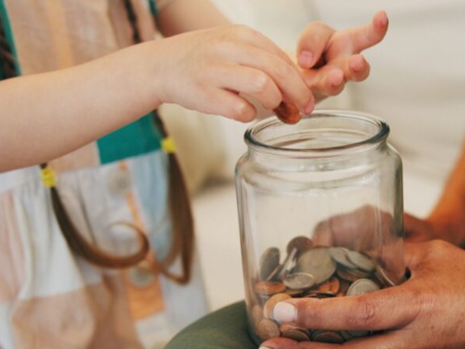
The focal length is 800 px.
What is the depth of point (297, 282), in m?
0.723
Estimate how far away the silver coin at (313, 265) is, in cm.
72.5
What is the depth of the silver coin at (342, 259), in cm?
72.2
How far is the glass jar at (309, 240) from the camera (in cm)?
75.2
